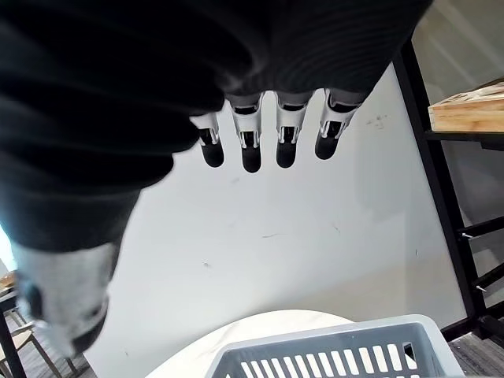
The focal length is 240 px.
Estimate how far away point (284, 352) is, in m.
0.278
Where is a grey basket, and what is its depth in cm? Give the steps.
Location: (402, 346)
Edge pixels: (224, 346), (448, 346)
Apparent size = 448 - 224 = 224 px
Real size: about 23.4 cm
Distance from the camera = focal length * real size / apparent size = 240 * 23.4 / 224 = 25.1 cm
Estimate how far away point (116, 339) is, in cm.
68.6
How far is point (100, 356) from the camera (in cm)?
69.4
